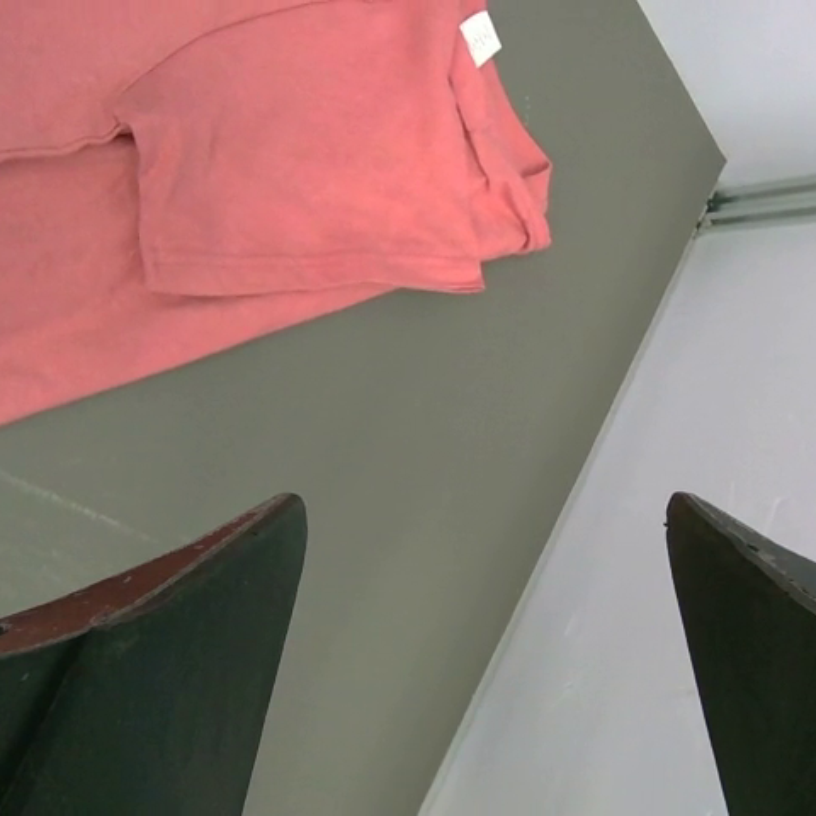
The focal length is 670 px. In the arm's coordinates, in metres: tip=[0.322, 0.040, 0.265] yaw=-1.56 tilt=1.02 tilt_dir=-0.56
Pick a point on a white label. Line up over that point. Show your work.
White label: at (481, 36)
Spot straight below the gripper: (161, 423)
Offset right in the image: about 0.197 m
Offset up in the image: about 0.246 m
Image right, in the arm's axes = (cos(yaw), sin(yaw)) = (cos(-1.56), sin(-1.56)) = (0.011, -1.000)
Image up, in the arm's axes = (-sin(yaw), cos(yaw)) = (1.000, 0.011)
Move = offset right * image right + offset up * image up = 0.197 * (0.011, -1.000) + 0.246 * (1.000, 0.011) = (0.248, -0.194) m
Target = tip + move = (0.322, 0.040) + (0.248, -0.194) = (0.570, -0.154) m
Distance to move = sqrt(0.248^2 + (-0.194)^2) = 0.315 m
Lined up before the move (within 0.02 m)? 0.315 >= 0.02, so no
